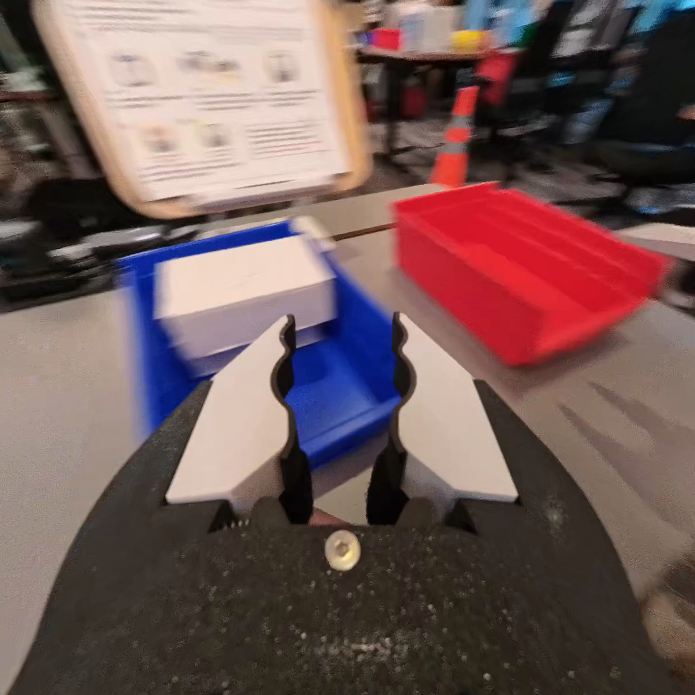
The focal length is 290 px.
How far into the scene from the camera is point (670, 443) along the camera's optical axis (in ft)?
0.986

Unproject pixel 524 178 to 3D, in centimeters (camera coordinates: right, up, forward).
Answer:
(158.7, 151.2, 261.1)

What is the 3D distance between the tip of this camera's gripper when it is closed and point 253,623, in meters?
0.124

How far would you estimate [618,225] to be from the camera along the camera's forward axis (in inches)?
72.07

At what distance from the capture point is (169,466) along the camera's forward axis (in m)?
0.067

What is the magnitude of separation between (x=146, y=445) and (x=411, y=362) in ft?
0.265

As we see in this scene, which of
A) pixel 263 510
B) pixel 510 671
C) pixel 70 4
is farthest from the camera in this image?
pixel 70 4

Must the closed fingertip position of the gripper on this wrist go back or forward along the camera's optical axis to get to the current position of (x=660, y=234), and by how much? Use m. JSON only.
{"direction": "forward", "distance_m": 0.076}

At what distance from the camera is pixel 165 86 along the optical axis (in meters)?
0.345

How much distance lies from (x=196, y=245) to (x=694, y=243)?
1.515 ft

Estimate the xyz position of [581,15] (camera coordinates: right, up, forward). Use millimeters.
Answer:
(1003, 1426, 1250)

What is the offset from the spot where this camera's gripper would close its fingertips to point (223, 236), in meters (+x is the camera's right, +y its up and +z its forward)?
(-0.157, 0.127, 0.217)

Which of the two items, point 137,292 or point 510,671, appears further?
point 137,292

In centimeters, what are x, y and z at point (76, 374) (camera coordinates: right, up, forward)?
(-32.2, -3.2, 34.6)

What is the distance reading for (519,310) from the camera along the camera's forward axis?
309mm

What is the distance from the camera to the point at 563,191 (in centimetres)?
238.4

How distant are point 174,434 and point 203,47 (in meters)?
0.489

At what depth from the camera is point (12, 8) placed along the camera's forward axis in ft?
3.187

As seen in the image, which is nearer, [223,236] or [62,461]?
[62,461]

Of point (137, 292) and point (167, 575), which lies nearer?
point (167, 575)

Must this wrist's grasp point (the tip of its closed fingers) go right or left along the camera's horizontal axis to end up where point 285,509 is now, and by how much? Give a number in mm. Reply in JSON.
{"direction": "left", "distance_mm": 51}

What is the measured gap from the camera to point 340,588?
1.78 inches

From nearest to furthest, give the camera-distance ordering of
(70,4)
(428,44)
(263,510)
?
(263,510) < (70,4) < (428,44)

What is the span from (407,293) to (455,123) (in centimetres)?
171.5

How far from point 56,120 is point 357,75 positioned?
11.638 ft

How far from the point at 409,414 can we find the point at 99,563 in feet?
0.232

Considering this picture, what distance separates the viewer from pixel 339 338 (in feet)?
1.207
